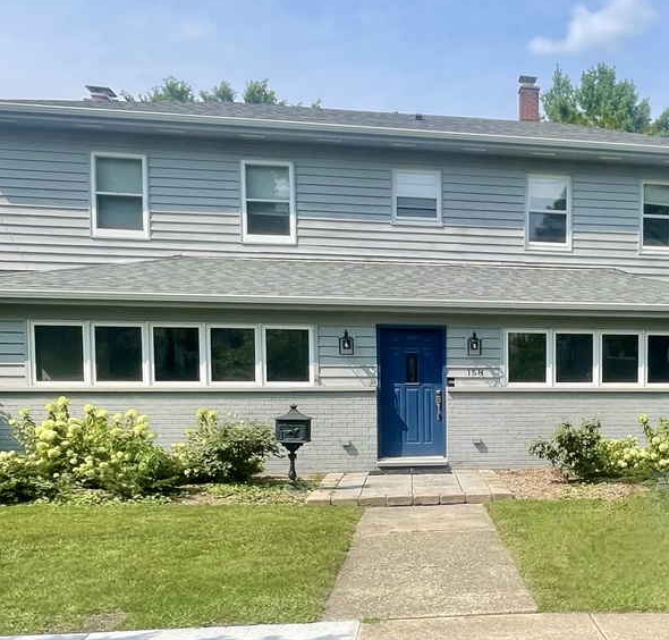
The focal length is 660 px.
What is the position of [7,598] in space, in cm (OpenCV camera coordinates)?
(-251, 219, 536)

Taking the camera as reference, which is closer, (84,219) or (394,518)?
(394,518)

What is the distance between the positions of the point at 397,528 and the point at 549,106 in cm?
3039

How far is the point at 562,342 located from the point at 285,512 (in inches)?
229

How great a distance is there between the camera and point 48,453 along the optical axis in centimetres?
960

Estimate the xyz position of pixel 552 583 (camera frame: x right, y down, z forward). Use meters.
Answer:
(1.81, 2.19, 5.10)

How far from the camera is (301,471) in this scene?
35.1 feet

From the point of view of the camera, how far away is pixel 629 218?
12590 mm

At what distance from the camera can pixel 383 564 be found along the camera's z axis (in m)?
5.91

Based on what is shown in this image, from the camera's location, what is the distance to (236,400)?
11.0 meters

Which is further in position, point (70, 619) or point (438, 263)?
point (438, 263)

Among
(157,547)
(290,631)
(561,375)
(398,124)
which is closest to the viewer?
(290,631)

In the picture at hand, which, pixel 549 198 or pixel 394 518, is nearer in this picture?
pixel 394 518

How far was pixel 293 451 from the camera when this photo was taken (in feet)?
32.1

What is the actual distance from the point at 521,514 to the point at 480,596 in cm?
286

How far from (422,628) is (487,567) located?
4.85ft

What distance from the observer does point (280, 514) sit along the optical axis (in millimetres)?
7919

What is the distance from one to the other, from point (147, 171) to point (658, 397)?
9899 mm

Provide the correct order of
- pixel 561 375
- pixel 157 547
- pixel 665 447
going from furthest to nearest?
pixel 561 375 → pixel 665 447 → pixel 157 547

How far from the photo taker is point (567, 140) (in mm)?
12293

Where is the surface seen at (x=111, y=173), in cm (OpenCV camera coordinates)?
(-382, -252, 1248)

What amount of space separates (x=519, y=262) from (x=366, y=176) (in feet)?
11.0

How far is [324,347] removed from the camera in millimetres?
11005
